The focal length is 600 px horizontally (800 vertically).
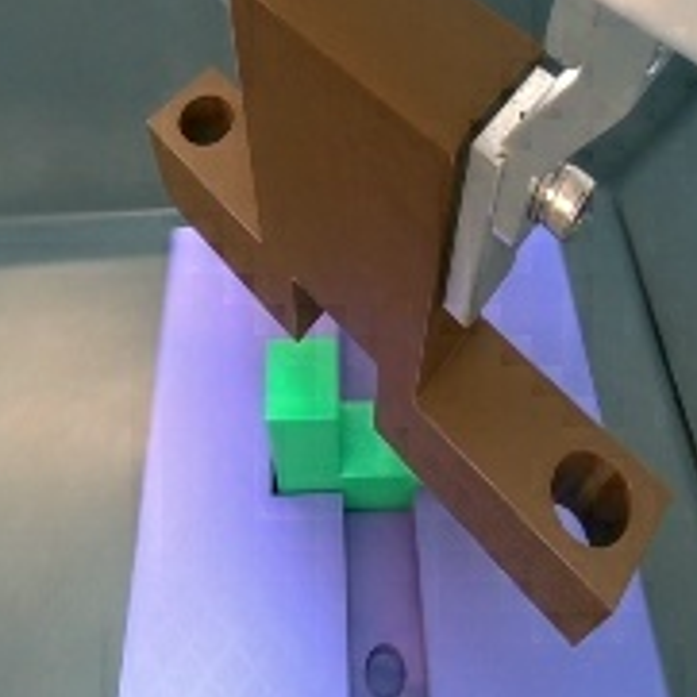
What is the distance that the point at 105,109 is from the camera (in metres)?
0.391

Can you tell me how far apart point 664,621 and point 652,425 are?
87mm

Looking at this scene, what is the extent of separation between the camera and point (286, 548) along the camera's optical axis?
281mm

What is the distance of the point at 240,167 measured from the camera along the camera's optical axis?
0.196 meters

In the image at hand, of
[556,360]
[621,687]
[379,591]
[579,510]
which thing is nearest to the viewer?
[579,510]

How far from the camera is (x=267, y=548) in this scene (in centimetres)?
28.1

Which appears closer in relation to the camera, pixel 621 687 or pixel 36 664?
pixel 621 687

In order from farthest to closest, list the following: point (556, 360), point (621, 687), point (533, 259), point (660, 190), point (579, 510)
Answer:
point (660, 190), point (533, 259), point (556, 360), point (621, 687), point (579, 510)

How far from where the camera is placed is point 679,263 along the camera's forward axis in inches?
15.09

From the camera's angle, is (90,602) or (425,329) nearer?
(425,329)

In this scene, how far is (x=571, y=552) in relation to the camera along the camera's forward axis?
148 millimetres

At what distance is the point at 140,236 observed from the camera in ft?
1.396

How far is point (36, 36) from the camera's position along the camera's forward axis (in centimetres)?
36.1

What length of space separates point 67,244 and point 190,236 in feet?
0.413

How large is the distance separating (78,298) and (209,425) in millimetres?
159

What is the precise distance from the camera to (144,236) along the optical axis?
42.5cm

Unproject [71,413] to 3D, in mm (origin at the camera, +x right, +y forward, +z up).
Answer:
(-171, 368, -30)

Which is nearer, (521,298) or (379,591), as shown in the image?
(379,591)

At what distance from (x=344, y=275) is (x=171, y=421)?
0.183 m

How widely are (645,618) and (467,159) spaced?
0.223 m

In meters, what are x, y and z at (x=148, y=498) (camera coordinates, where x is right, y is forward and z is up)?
(-0.096, 0.290, -0.054)

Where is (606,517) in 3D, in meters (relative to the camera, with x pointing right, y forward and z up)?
(0.071, 0.167, -0.035)

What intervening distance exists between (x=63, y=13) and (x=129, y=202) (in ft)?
0.352
